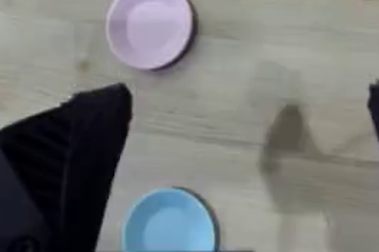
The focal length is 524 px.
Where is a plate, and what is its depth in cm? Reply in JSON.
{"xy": [150, 24], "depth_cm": 46.5}
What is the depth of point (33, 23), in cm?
49.3
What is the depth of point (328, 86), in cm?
43.4
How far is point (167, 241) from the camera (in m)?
0.435
